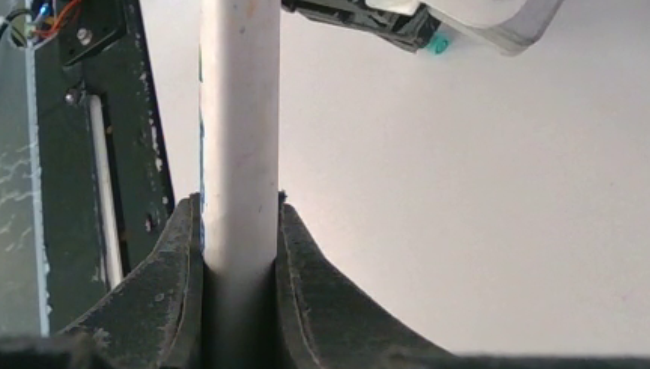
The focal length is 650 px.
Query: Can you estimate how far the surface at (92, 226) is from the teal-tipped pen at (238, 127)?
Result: 413 mm.
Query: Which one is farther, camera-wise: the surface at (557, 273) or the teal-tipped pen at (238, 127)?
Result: The surface at (557, 273).
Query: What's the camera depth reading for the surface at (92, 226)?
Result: 471 mm.
